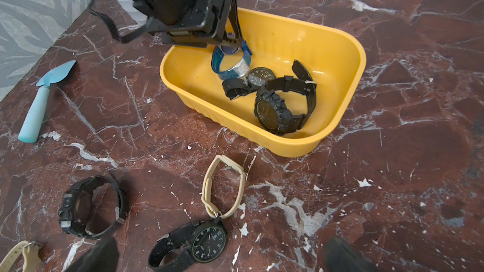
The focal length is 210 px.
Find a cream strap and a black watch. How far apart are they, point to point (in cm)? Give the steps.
Cream strap: pixel (213, 210), depth ≈ 24.0 cm
Black watch: pixel (280, 121), depth ≈ 25.1 cm
Offset in the image plane ≈ 12.3 cm
Depth offset = 25.1 − 24.0 = 1.1 cm
Total distance = √(offset in the image plane² + depth offset²) = √(12.3² + 1.1²) = 12.3 cm
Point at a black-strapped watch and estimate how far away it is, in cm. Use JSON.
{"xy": [77, 198], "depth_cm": 26.3}
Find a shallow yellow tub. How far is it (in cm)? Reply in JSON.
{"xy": [281, 39], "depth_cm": 31.6}
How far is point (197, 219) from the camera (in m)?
0.259
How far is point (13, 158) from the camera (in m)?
0.378
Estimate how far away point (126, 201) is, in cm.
28.1
